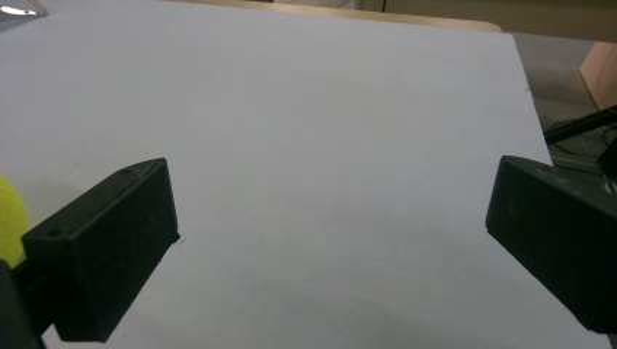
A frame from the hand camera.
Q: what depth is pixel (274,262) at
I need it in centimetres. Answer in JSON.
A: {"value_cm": 14.2}
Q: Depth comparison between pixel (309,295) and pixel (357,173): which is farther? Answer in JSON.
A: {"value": "pixel (357,173)"}
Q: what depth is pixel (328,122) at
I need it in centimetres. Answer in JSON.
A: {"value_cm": 21.5}
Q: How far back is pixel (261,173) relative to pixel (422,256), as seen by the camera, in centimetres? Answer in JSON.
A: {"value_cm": 4.3}
